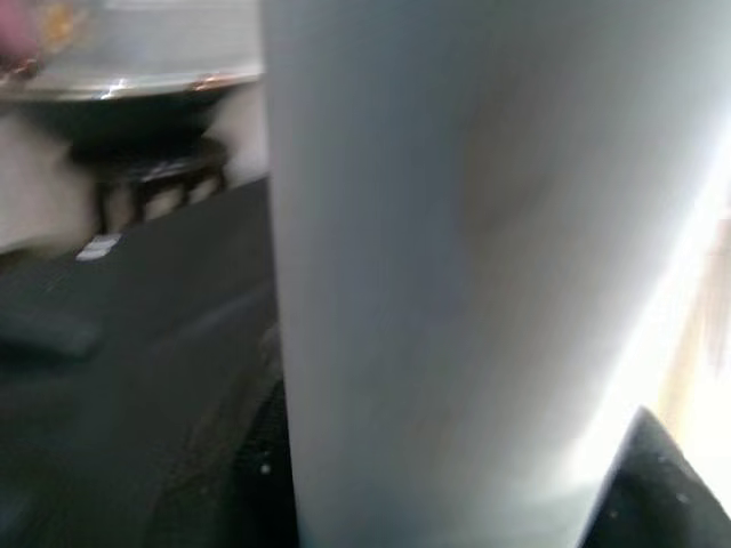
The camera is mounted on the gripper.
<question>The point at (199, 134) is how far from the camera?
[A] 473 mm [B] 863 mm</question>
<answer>[B] 863 mm</answer>
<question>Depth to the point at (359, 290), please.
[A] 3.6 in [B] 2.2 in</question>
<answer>[B] 2.2 in</answer>
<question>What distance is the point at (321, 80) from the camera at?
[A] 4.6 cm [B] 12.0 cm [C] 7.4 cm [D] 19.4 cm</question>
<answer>[A] 4.6 cm</answer>
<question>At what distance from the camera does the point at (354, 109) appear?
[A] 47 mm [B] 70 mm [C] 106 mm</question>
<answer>[A] 47 mm</answer>
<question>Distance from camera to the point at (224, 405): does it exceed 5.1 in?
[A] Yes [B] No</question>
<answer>[B] No</answer>
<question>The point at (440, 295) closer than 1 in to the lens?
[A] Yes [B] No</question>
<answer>[B] No</answer>
